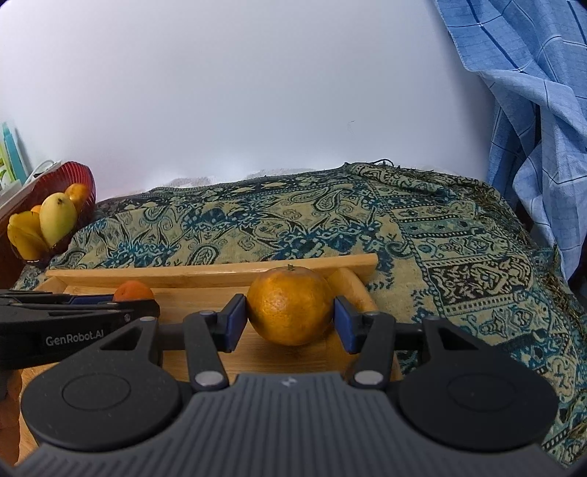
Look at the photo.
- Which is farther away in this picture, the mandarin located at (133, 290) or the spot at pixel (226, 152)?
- The spot at pixel (226, 152), by depth.
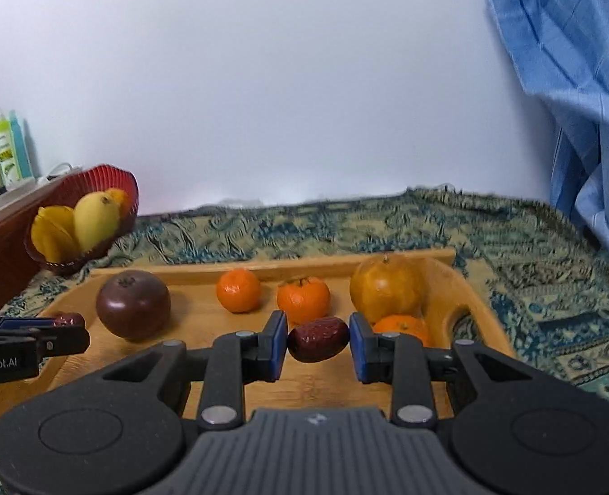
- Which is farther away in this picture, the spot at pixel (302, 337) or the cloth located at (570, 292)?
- The cloth located at (570, 292), by depth.
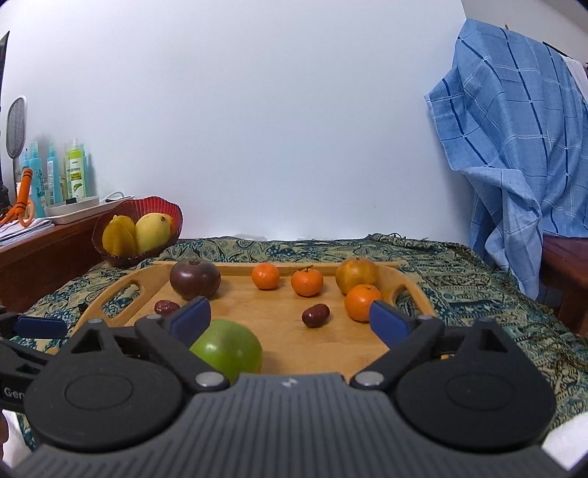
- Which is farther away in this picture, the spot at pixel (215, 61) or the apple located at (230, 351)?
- The spot at pixel (215, 61), by depth.
